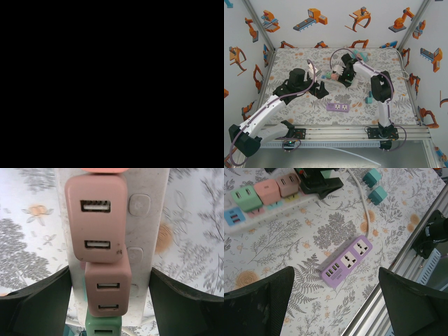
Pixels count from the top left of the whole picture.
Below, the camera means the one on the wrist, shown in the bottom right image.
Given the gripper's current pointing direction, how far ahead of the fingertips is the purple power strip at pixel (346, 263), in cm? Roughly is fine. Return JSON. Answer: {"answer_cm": 12}
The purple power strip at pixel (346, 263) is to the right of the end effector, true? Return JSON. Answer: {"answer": true}
